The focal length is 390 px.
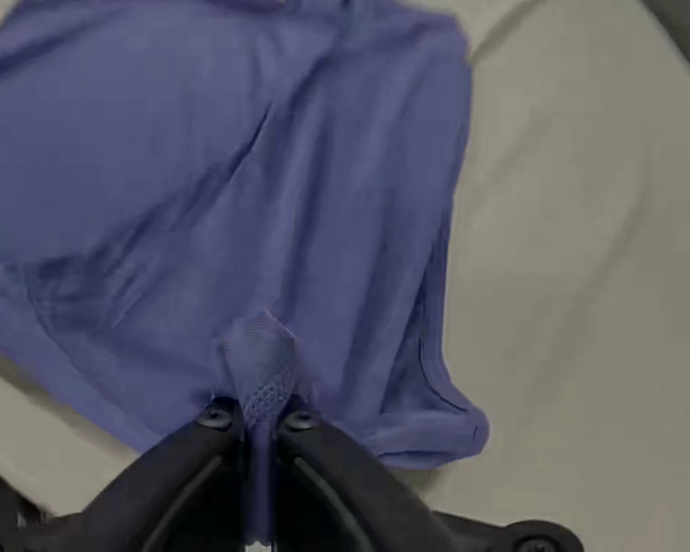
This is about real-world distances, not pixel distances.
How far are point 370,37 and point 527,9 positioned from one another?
29.5 cm

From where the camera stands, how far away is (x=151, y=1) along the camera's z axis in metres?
0.28

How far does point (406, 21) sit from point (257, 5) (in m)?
0.15

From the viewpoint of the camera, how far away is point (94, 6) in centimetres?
26.8

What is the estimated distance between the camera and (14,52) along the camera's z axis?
0.23m

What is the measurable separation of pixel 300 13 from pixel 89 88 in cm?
20.7

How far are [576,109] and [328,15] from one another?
26.4cm

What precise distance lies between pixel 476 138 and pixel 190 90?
22.9cm

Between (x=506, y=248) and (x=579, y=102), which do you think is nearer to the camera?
(x=506, y=248)

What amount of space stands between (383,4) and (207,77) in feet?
0.72

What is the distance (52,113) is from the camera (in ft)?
0.75

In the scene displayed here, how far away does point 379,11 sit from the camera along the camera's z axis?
0.34m

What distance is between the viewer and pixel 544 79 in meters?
0.34

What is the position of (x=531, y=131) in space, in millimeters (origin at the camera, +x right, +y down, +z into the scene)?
(167, -117, 299)

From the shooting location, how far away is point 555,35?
0.40 m

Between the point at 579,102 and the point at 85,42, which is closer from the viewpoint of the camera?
the point at 85,42

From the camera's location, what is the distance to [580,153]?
0.988ft

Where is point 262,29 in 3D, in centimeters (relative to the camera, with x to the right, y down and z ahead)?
(-6.4, -21.7, 28.8)

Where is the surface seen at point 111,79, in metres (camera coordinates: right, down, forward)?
(-0.187, -0.162, 0.247)

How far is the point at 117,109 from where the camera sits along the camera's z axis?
24.0 centimetres

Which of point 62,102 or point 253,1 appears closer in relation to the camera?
point 62,102
